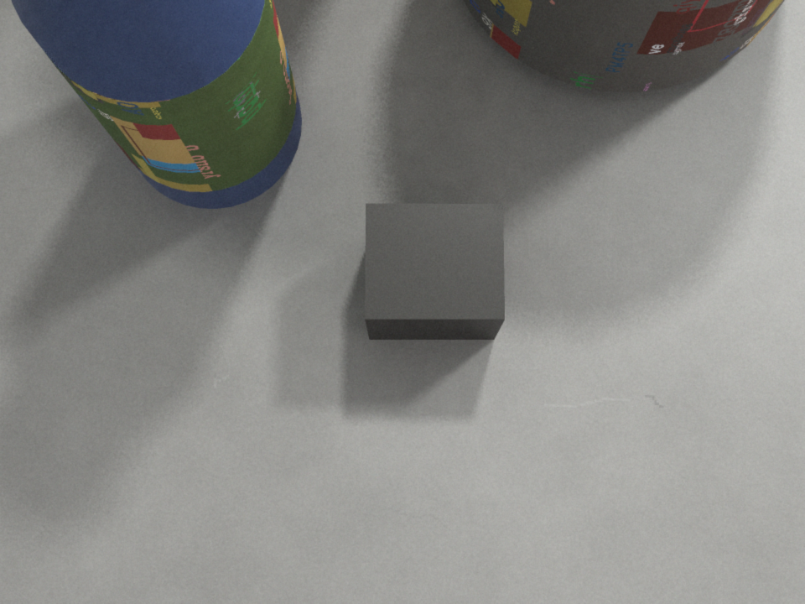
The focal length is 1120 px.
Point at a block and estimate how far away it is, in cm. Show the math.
Location: (434, 271)
Edge pixels: (365, 271), (503, 271)
Size in pixels = 503 - 365 = 138 px
True size ≈ 2.9 cm
Depth = focal length × true size / size in pixels = 1120 × 2.9 / 138 = 23.5 cm
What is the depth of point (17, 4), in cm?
18.6
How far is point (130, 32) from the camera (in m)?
0.178
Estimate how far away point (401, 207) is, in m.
0.239
